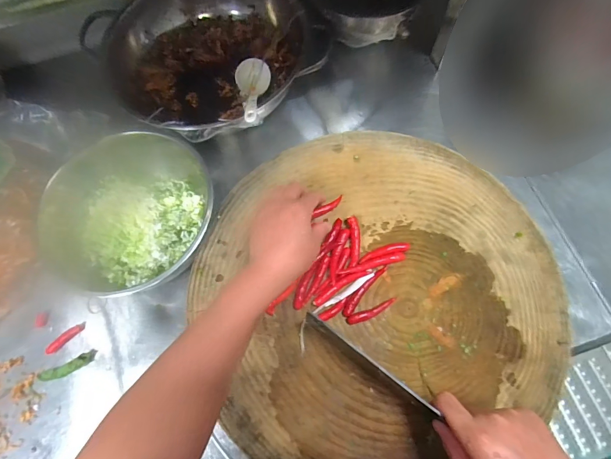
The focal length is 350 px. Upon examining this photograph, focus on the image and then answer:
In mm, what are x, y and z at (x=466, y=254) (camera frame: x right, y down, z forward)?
(208, 33, 449)

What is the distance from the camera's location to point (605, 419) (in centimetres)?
113.1

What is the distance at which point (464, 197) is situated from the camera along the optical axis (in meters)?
0.477

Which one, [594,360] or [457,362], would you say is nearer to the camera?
[457,362]

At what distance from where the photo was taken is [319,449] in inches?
15.16

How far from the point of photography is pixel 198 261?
0.454m

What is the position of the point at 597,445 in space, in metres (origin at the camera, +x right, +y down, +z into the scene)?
(0.932, 0.689, 1.105)

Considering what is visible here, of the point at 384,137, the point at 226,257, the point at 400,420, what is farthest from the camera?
the point at 384,137

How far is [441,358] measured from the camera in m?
0.411

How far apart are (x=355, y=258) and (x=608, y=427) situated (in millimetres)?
1285

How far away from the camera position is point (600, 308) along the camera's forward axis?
1.619ft

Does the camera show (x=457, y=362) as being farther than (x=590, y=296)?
No

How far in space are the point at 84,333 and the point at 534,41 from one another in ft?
3.031

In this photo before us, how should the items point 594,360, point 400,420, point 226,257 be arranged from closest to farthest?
point 400,420, point 226,257, point 594,360

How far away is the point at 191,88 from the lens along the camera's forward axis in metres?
0.653

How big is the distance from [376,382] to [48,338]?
481mm

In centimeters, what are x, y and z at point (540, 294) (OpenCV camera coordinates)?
(28.7, 7.9, 42.4)

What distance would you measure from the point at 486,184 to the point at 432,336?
221 millimetres

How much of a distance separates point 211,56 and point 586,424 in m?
1.535

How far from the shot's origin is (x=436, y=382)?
40.4cm

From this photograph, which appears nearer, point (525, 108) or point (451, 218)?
point (451, 218)

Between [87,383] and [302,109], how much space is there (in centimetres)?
55.5

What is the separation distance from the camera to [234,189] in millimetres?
492
